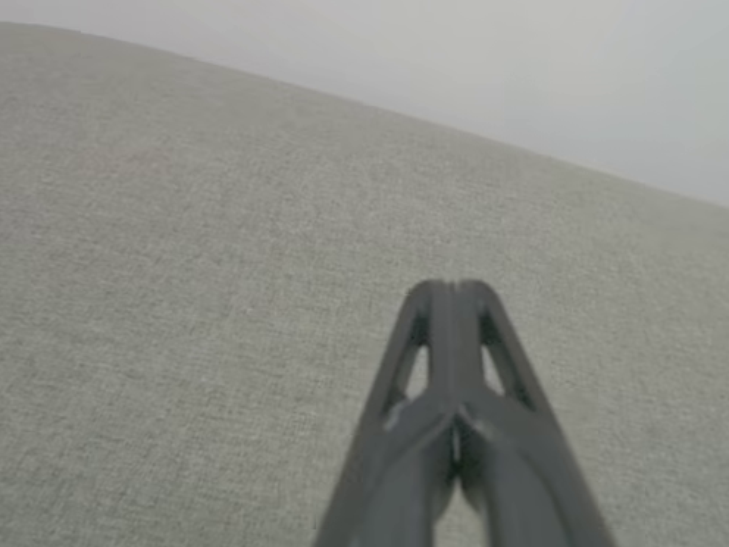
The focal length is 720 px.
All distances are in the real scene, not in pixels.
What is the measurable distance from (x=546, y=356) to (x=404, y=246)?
3.58 inches

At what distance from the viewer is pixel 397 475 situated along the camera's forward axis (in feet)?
0.247

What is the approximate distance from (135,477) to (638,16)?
1.975ft

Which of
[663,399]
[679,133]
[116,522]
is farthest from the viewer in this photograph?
[679,133]

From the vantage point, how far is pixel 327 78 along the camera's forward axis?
2.346ft

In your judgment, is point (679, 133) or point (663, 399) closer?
point (663, 399)

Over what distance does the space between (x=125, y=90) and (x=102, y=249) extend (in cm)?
17.7

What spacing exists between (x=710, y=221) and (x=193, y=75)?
37.3 centimetres

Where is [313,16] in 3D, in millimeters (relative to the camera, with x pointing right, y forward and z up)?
(-51, 683, 251)

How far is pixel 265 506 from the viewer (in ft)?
0.786

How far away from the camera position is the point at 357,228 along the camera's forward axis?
365 millimetres

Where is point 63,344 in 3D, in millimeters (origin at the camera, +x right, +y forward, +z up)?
(-106, 273, -24)

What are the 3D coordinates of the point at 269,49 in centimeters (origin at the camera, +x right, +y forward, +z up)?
(-9.5, 70.7, 22.4)

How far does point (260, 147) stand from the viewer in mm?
418

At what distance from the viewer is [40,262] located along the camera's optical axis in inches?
11.97

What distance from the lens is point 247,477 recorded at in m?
0.245

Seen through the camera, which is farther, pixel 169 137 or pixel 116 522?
pixel 169 137

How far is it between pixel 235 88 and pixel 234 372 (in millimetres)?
279

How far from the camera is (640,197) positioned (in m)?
0.471

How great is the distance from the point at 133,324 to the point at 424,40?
1.598 ft

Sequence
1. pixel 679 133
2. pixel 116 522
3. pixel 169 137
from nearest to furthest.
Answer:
pixel 116 522
pixel 169 137
pixel 679 133

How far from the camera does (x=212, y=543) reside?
0.751 feet

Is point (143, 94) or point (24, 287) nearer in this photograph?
point (24, 287)
